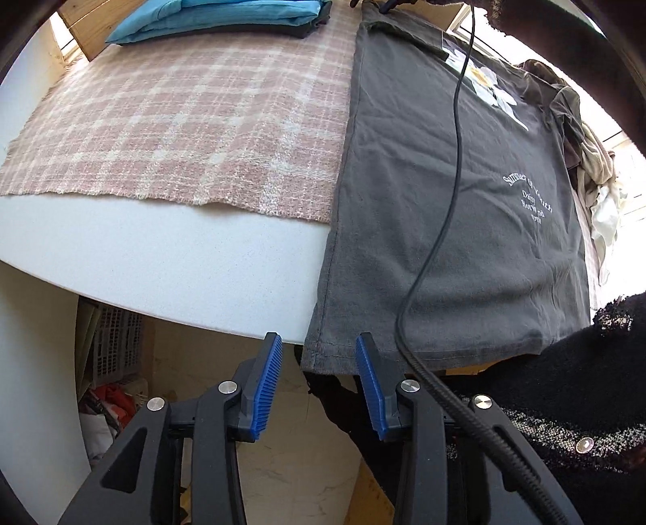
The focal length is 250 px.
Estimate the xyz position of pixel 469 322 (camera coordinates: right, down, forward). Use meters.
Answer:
(0.114, 0.039, 0.163)

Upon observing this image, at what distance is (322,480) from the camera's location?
0.826 meters

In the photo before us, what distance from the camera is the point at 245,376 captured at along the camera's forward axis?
8.2 centimetres

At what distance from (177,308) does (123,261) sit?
0.168ft

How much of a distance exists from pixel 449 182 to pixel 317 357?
6.91 inches

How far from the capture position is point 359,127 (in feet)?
0.565

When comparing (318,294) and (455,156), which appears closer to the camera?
(318,294)

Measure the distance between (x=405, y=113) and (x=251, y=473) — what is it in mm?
1225

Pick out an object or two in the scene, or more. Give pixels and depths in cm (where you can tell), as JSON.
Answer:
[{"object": "dark grey T-shirt", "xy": [403, 195], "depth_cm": 16.8}, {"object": "black cable", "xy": [459, 169]}, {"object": "pink plaid cloth", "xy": [194, 120], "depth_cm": 15.0}, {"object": "white table", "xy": [161, 258], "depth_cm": 12.9}]

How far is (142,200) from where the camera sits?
5.17 inches

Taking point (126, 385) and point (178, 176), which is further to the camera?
point (126, 385)

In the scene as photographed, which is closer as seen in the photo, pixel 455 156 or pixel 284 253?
pixel 284 253

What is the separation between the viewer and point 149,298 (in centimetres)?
12.4

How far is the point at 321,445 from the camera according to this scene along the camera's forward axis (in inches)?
34.09

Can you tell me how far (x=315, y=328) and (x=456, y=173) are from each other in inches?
7.18

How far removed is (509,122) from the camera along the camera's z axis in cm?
24.8

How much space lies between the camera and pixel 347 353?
5.46 inches

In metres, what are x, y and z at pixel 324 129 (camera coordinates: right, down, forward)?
(0.003, -0.109, 0.170)
